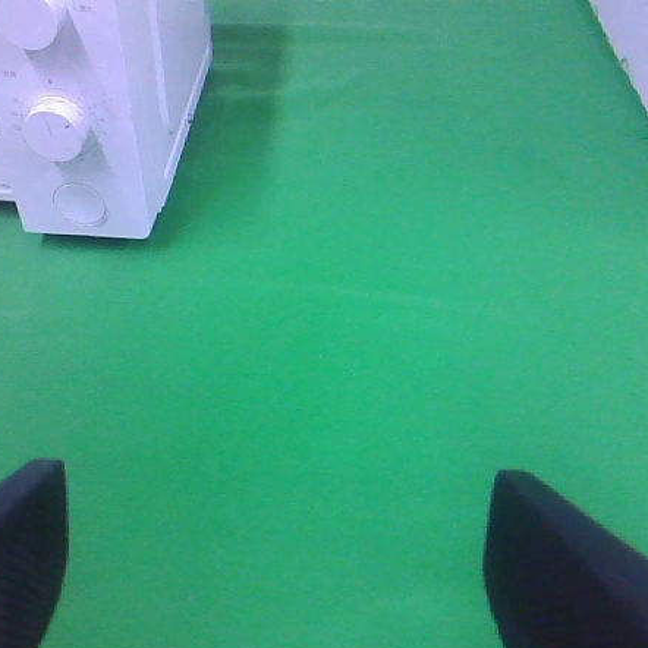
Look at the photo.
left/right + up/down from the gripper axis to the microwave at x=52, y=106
Correction is 5.3 in to the left and 1.5 in up.

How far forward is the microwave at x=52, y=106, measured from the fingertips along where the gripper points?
14.5 in in the pointing direction.

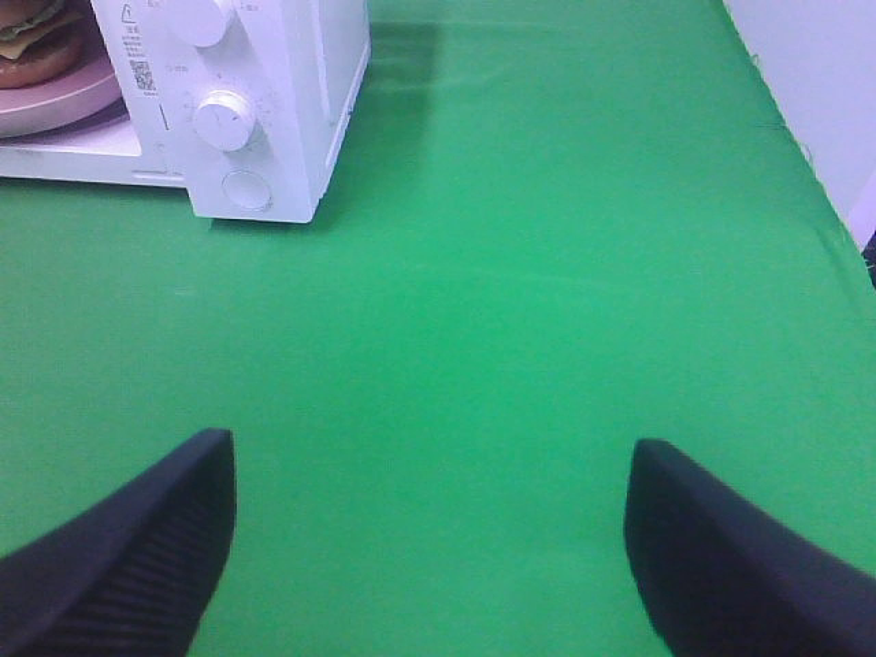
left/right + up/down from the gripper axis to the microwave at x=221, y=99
Correction is 5.3 in to the left and 1.5 in up.

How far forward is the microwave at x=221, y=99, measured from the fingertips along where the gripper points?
14.5 in in the pointing direction.

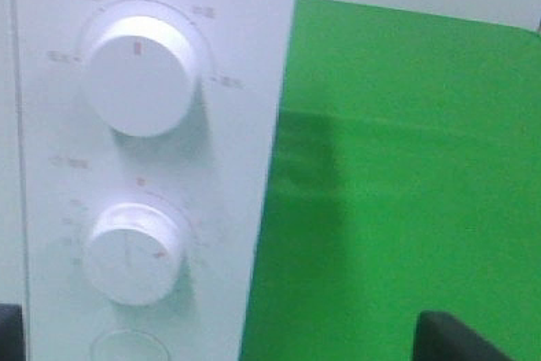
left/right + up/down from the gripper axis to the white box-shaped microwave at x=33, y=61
Correction is 2.6 in to the left and 0.9 in up.

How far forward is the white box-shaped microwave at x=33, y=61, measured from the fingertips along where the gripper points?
5.7 in in the pointing direction.

